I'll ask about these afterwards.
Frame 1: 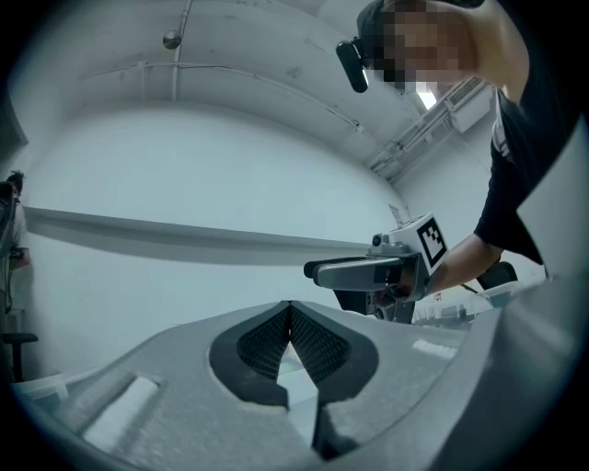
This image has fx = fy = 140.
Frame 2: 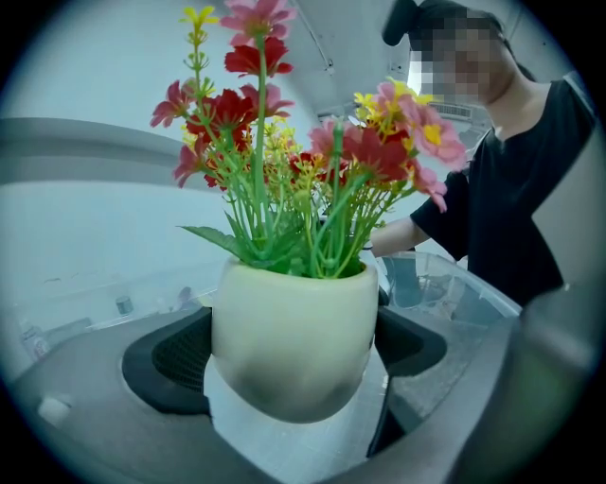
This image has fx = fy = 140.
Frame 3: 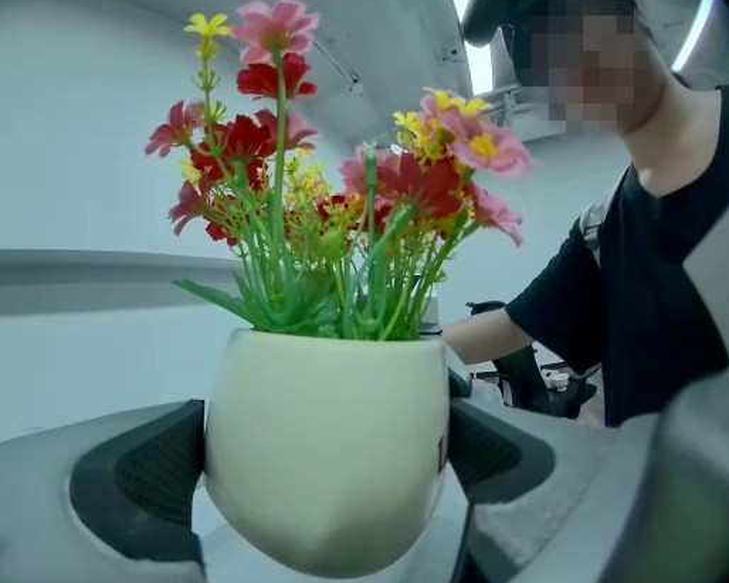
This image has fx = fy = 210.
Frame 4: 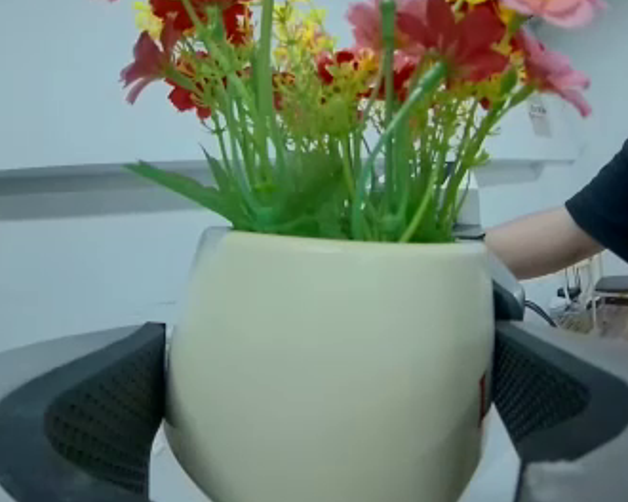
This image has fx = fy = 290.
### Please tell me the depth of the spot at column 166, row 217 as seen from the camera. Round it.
approximately 1.0 metres

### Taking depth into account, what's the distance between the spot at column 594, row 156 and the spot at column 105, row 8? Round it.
approximately 3.7 metres

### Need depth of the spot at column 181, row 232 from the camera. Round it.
approximately 1.0 metres

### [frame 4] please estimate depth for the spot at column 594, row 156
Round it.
approximately 1.9 metres

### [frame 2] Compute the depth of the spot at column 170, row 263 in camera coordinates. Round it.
approximately 0.5 metres

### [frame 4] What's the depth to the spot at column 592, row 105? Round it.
approximately 1.8 metres

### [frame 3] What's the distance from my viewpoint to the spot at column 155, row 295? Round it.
approximately 0.6 metres

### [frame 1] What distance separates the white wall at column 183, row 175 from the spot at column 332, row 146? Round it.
approximately 2.1 metres

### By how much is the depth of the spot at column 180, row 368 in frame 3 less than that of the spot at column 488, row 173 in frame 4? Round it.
1.0 metres

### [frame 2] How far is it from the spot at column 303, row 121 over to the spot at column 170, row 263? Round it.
approximately 1.9 metres

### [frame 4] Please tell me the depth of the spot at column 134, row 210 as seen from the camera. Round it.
approximately 1.0 metres

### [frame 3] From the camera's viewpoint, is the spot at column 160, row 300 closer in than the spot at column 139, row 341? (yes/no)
no

